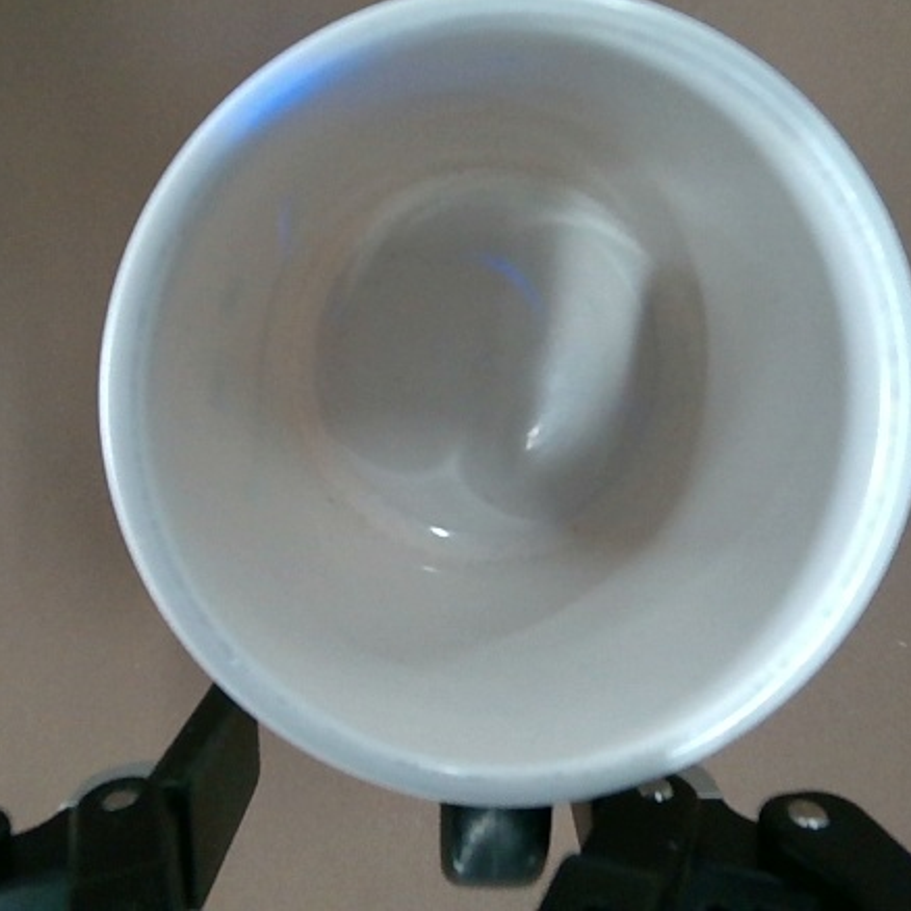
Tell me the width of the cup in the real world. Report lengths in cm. 9.4 centimeters
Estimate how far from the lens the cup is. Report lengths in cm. 17.7 centimeters
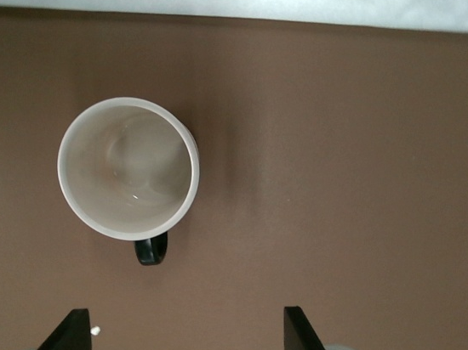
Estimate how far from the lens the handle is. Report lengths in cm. 24.7 centimeters
